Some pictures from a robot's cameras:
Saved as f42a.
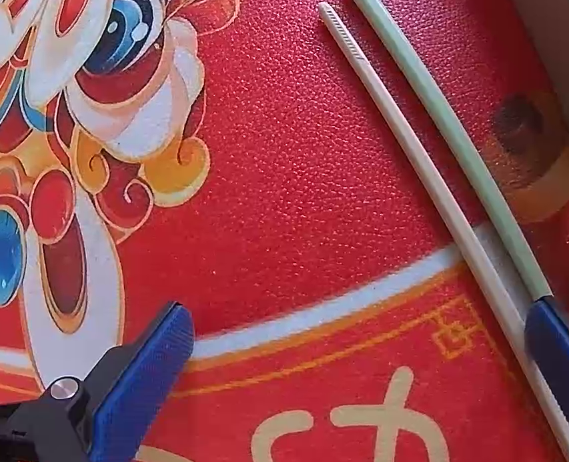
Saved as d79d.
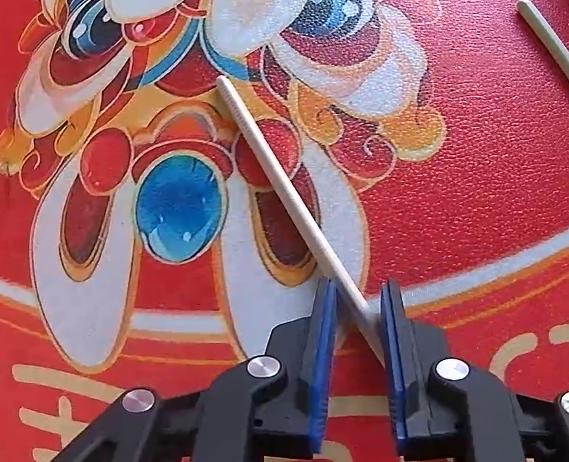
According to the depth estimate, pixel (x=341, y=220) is 140 millimetres from the camera.
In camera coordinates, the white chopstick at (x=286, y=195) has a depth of 141 millimetres.
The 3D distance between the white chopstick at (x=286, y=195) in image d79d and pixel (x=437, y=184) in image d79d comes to 54 millimetres.
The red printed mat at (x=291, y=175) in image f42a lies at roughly 129 millimetres from the camera.
